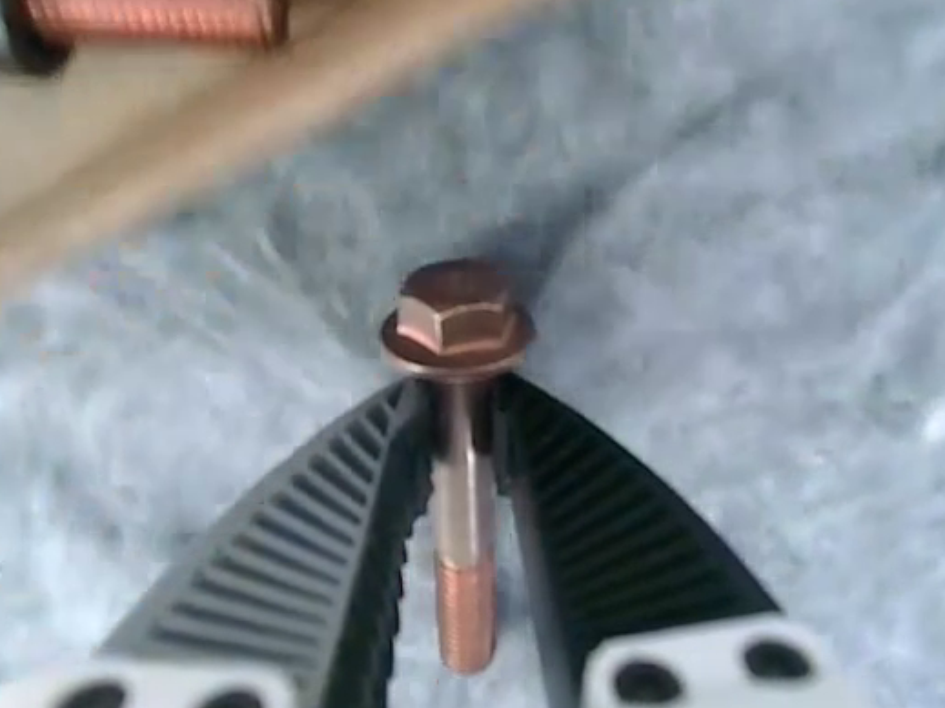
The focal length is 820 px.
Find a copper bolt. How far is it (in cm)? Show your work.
Location: (71, 4)
Endpoints: (22, 4), (284, 9)
Size in the image = √((284 − 22)² + (9 − 4)²) = 262 px
Actual size ≈ 2.9 cm
Distance = focal length × actual size / size in the image = 820 × 2.9 / 262 = 9.1 cm
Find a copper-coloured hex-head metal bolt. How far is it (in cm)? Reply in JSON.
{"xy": [459, 332], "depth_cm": 11.1}
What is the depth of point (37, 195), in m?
0.117
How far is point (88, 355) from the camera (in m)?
0.126
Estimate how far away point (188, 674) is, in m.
0.071
